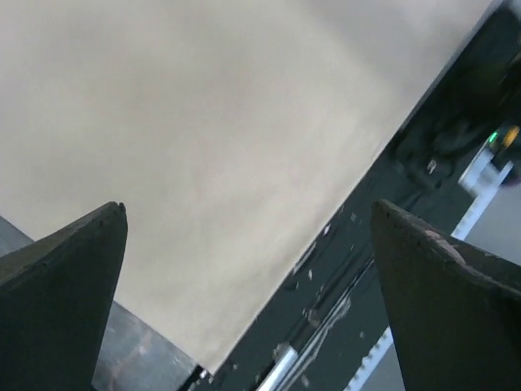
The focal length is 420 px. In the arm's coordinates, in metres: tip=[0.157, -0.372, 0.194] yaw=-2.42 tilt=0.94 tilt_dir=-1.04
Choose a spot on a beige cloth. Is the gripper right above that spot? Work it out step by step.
Beige cloth: pixel (180, 68)
Going straight down, the gripper lands at: (187, 188)
Error right in the image ≈ -0.007 m
Error up in the image ≈ 0.092 m
Image right, in the arm's axes = (cos(yaw), sin(yaw)) = (cos(-2.42), sin(-2.42)) = (-0.751, -0.661)
Image up, in the arm's axes = (-sin(yaw), cos(yaw)) = (0.661, -0.751)
Move = error right · image right + error up · image up = -0.007 · (-0.751, -0.661) + 0.092 · (0.661, -0.751) = (0.066, -0.064) m
Target = tip + move = (0.157, -0.372) + (0.066, -0.064) = (0.223, -0.436) m
Distance to move = √(0.066² + (-0.064)²) = 0.092 m
Lined up (within 0.02 m)? 0.092 ≥ 0.02, so no
